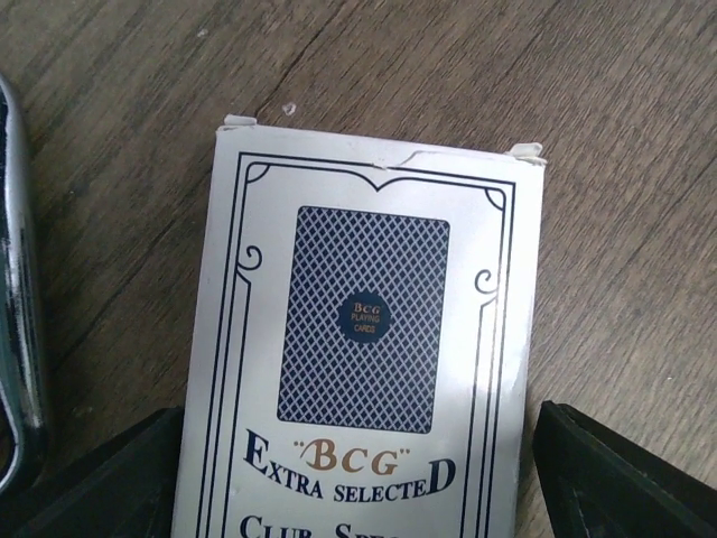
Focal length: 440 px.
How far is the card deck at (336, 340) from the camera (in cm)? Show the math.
Physical size: about 6.3 cm
Opposite edges: (195, 326), (527, 359)
Size in the image = sqrt((527 - 195)^2 + (359 - 326)^2) = 334 px
Depth = focal length * physical size / size in the image = 440 * 6.3 / 334 = 8.3 cm
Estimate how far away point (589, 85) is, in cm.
10.6
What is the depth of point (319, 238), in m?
0.082
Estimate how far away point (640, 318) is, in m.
0.103
